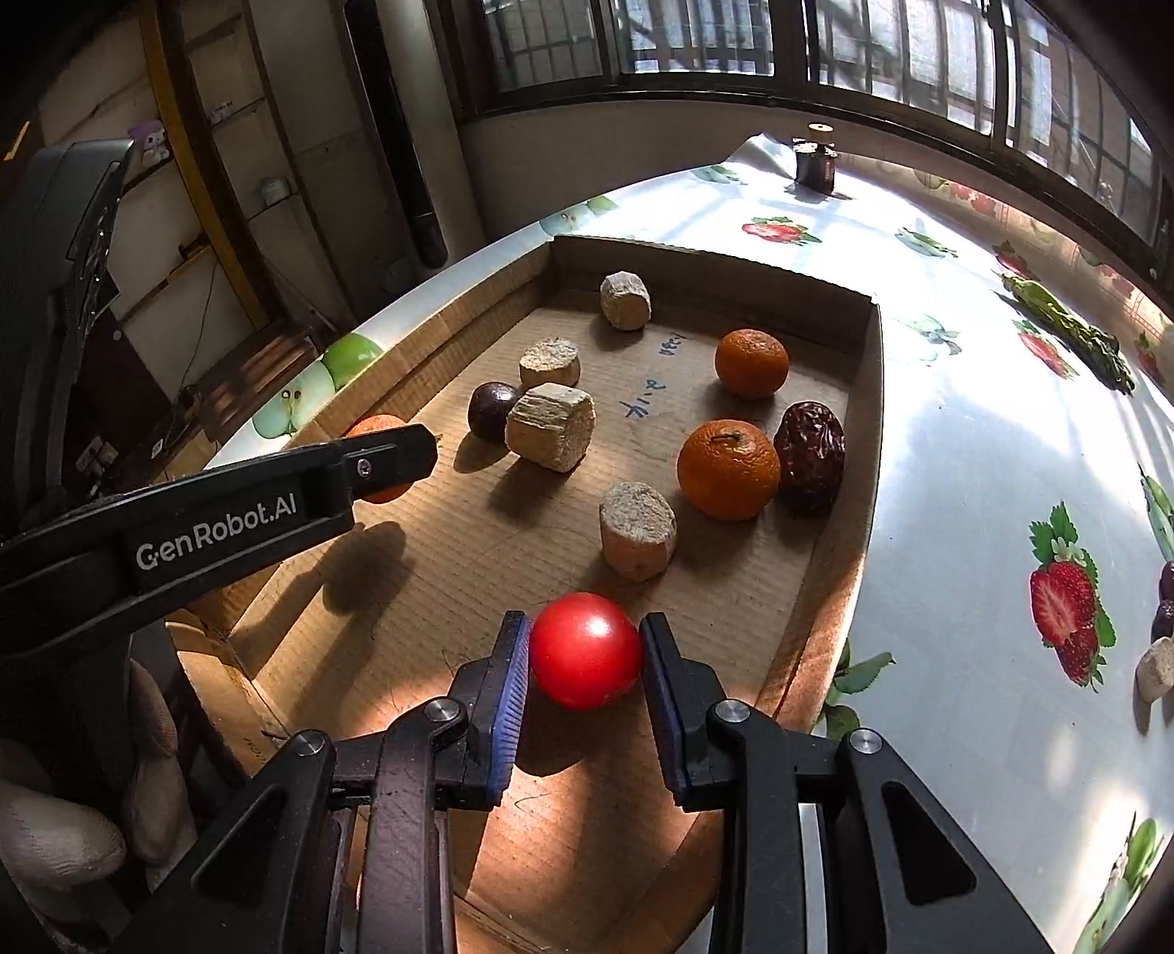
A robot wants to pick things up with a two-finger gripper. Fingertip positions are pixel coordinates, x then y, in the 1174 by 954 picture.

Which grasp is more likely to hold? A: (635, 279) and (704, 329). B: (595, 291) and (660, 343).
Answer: B

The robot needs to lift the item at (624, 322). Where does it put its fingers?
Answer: [[584, 316], [668, 311]]

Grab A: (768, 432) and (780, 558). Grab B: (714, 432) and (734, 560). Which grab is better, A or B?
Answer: B

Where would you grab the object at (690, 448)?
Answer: [[659, 440], [800, 549]]

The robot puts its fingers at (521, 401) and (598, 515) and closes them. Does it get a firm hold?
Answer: No

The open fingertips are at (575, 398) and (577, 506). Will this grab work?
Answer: Yes

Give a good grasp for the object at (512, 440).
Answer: [[484, 464], [623, 429]]

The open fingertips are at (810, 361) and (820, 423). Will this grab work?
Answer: No

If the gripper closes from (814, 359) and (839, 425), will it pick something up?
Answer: No

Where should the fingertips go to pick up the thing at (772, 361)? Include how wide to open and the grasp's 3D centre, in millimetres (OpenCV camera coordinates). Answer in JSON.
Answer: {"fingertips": [[700, 418], [790, 351]], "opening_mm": 74, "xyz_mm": [78, -57, 189]}

